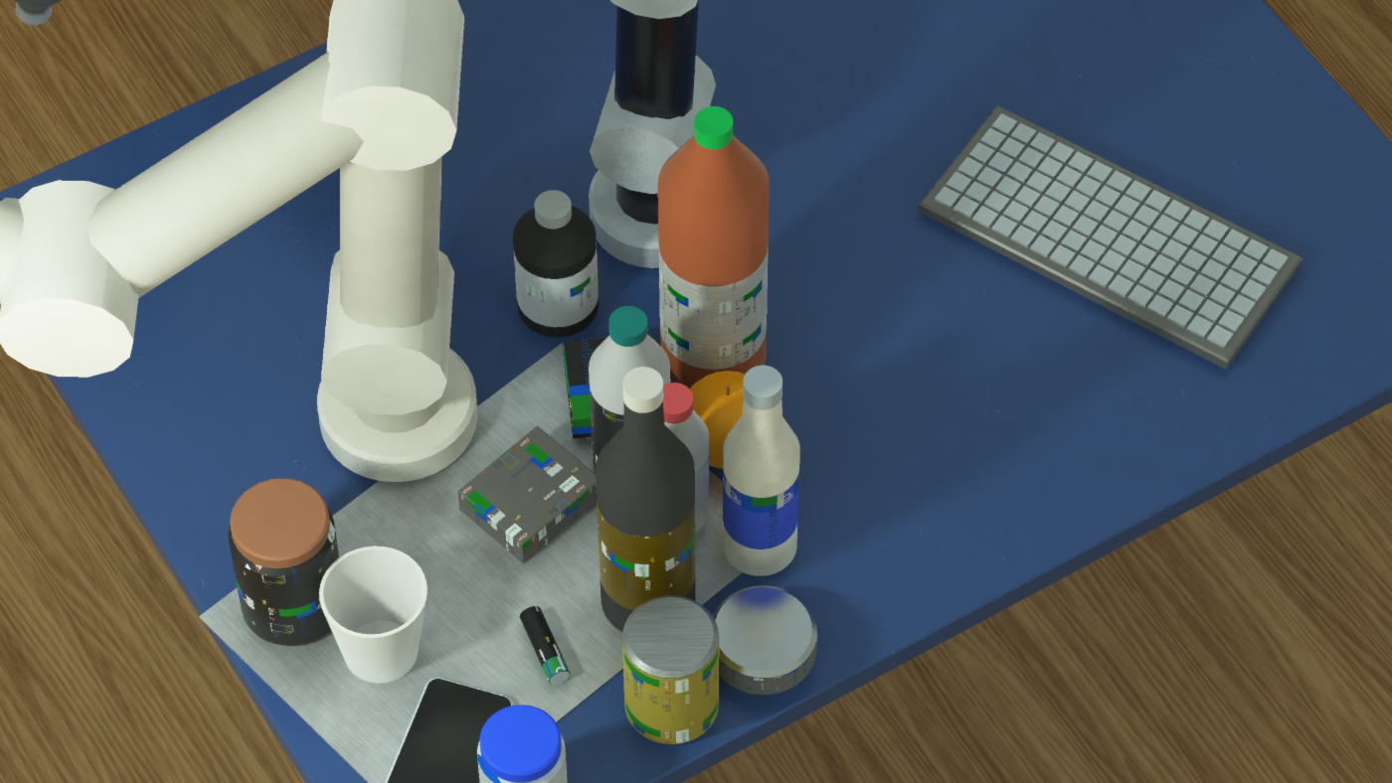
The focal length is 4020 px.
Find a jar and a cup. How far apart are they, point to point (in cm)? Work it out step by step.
Jar: at (521, 747), depth ≈ 303.6 cm
Cup: at (375, 610), depth ≈ 319.7 cm
Difference in the image plane ≈ 15.5 cm
Depth difference = 319.7 - 303.6 = 16.1 cm
Distance = sqrt(difference in the image plane^2 + depth difference^2) = sqrt(15.5^2 + 16.1^2) = 22.3 cm
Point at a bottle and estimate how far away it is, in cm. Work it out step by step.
Position in the image: (556, 266)
Opposite edges: (515, 265), (596, 261)
Size in the image = sqrt((596 - 515)^2 + (265 - 261)^2) = 81 px
True size ≈ 6.7 cm
Depth = focal length * true size / size in the image = 4020 * 6.7 / 81 = 332.5 cm
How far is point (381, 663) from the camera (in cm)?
314.3
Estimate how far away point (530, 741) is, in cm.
303.9
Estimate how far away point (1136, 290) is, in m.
3.376
